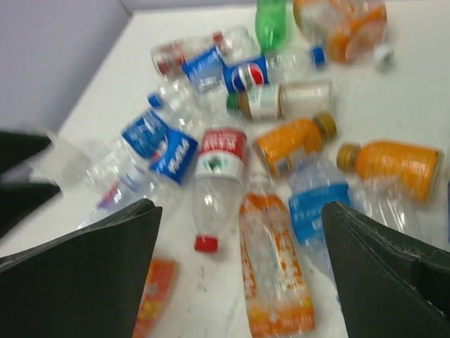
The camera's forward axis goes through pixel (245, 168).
From the spot where the gripper fingertips meet, where is the Pepsi bottle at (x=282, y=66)? I want three numbers in metres, along the camera axes x right, y down, z forward.
0.064, -0.190, 0.366
